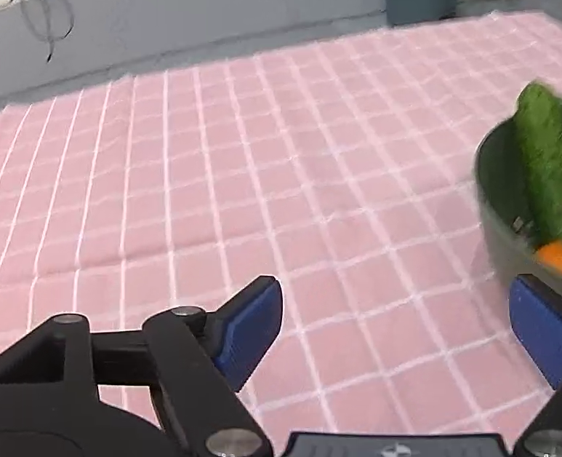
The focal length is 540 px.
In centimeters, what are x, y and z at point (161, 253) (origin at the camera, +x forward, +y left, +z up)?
(40.6, 9.1, -2.0)

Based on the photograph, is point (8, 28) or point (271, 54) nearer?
point (271, 54)

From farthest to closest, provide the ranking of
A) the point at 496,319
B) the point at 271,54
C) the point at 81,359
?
the point at 271,54 > the point at 496,319 > the point at 81,359

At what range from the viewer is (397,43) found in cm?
64.0

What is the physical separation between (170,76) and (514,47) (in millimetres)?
430

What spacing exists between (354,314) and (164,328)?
24.9cm

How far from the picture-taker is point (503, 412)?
26.9 cm

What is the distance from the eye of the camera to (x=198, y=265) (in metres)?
0.393

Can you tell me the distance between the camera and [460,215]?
392mm

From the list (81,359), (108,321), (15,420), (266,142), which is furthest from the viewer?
(266,142)

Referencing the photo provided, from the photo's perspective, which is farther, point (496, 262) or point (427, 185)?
point (427, 185)

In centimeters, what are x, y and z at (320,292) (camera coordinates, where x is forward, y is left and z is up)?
(35.7, -2.6, -4.2)

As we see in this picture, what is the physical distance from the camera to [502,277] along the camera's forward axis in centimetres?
29.1

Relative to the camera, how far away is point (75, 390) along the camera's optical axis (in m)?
0.076

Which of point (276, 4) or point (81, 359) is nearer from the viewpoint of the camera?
point (81, 359)

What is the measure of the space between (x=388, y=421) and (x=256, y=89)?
410 millimetres

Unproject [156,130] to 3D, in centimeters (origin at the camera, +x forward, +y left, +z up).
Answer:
(54.5, 13.0, 9.7)

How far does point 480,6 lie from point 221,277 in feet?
6.078

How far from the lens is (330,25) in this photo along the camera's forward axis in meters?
1.770

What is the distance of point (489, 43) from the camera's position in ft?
2.030

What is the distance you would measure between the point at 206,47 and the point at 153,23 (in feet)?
0.654

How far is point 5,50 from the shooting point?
1577mm

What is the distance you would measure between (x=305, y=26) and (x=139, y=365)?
1.818 meters
